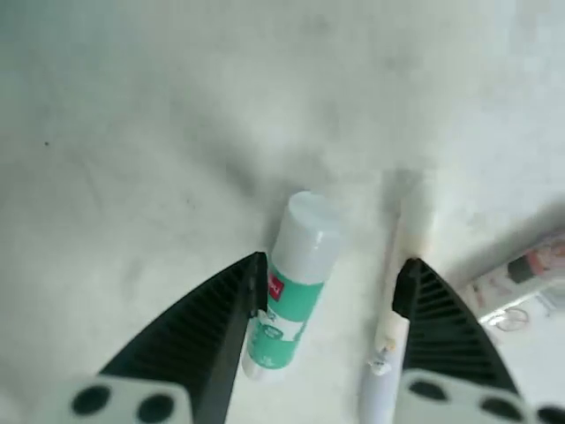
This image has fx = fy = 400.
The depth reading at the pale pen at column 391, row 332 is 16.8 cm.
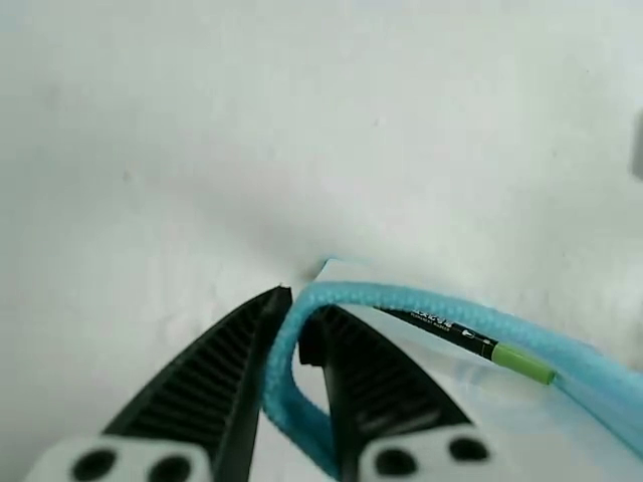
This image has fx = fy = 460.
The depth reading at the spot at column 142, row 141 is 27.0 cm.
